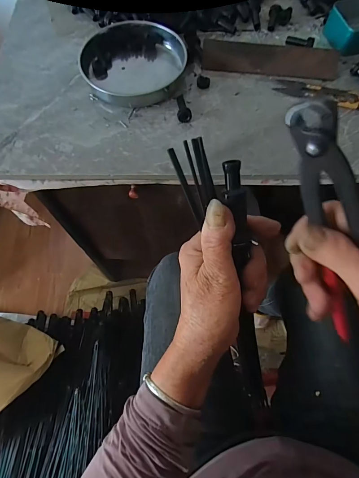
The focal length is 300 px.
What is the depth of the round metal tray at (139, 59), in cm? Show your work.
Endpoints: (78, 62), (186, 62)
Real size ≈ 14.8 cm
Apparent size = 186 − 78 = 108 px
Distance from the camera = focal length × real size ÷ apparent size = 300 × 14.8 ÷ 108 = 41.1 cm
